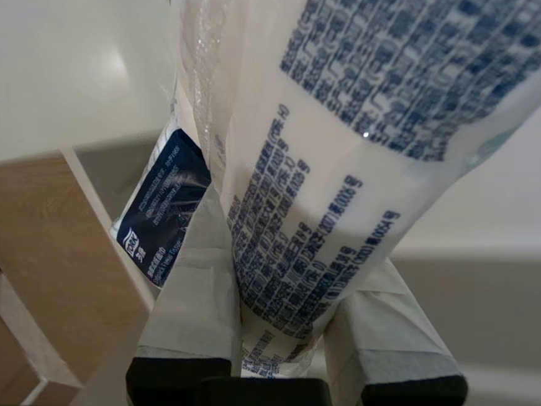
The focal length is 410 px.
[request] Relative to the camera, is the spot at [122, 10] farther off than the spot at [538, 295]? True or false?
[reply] false
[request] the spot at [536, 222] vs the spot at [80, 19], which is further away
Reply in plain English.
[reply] The spot at [536, 222] is deeper.
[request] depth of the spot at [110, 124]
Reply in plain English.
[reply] Estimated at 0.240 meters.
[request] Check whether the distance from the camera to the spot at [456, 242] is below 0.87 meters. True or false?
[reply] true
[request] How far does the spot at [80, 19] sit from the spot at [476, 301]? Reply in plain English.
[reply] 0.421 meters
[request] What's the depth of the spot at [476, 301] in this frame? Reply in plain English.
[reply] 0.420 meters.
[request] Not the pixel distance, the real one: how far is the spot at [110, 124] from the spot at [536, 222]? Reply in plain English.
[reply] It comes to 0.410 meters.
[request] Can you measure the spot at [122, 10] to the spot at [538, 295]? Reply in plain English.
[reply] Looks like 0.435 meters.
